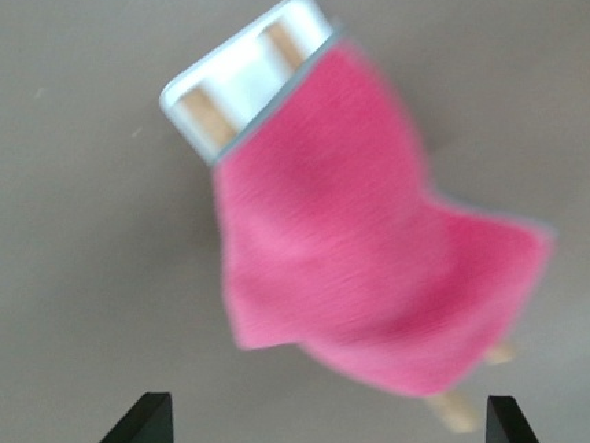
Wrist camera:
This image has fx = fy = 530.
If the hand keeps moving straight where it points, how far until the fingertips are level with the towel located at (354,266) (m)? 0.091
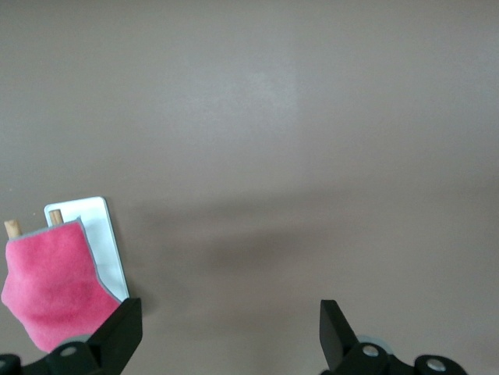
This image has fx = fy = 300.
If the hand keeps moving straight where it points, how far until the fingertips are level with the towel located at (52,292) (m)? 0.250
